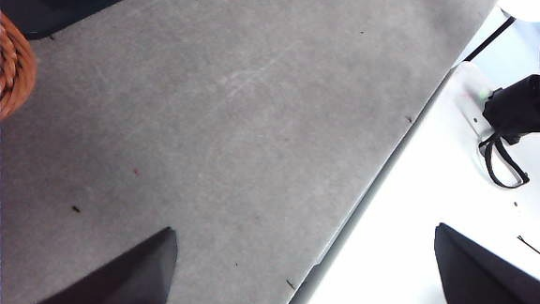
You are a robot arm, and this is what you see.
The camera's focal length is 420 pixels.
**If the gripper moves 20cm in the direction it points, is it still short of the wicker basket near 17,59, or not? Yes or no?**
No.

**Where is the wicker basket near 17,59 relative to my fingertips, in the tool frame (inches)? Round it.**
Left by 6in, up by 1in, forward by 5in.

